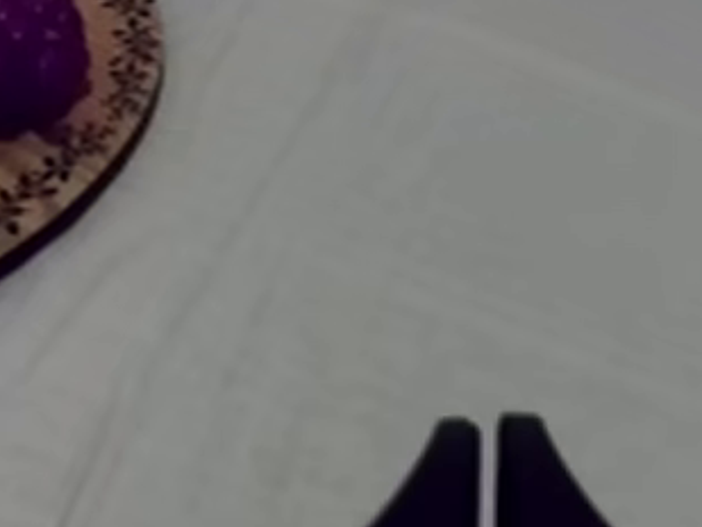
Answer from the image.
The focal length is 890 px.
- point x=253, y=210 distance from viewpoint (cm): 36.2
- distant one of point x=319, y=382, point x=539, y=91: point x=539, y=91
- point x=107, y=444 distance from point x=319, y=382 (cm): 7.8
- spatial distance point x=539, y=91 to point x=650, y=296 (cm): 13.4
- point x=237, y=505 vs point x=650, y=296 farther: point x=650, y=296
